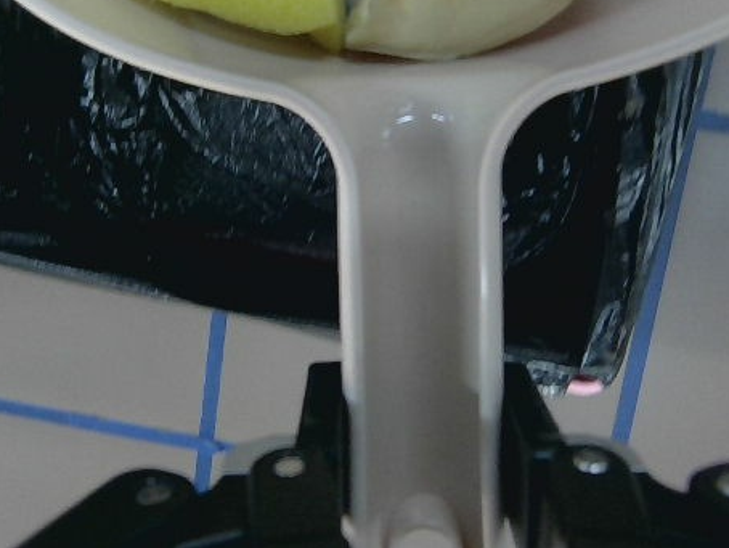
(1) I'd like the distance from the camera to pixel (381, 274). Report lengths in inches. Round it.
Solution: Somewhere near 6 in.
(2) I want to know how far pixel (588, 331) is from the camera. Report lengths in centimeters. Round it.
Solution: It's about 34 cm away.
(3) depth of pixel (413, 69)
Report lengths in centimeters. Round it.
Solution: 16 cm.
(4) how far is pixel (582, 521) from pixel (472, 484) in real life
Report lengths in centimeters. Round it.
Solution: That's roughly 5 cm.
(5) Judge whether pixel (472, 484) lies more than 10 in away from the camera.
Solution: No
